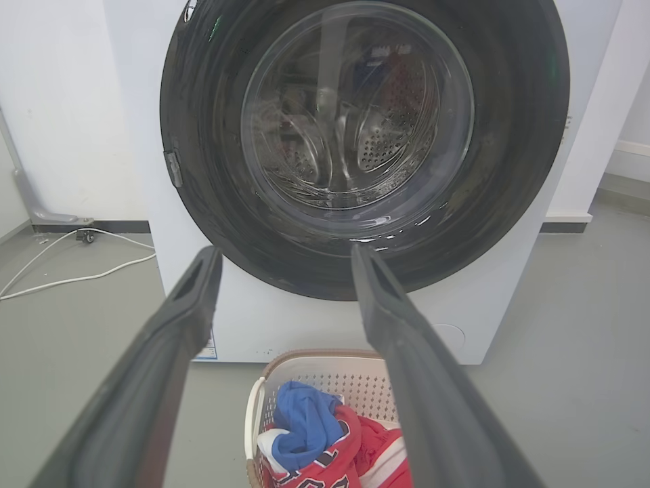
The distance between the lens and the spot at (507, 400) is 68.0 centimeters.
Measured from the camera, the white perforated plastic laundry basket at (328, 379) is 57.8 centimeters away.
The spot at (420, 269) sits 51.0 centimeters from the camera.
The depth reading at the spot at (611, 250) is 117.8 centimeters.
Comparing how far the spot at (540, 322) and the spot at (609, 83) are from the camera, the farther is the spot at (609, 83).
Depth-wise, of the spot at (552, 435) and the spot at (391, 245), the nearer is the spot at (391, 245).
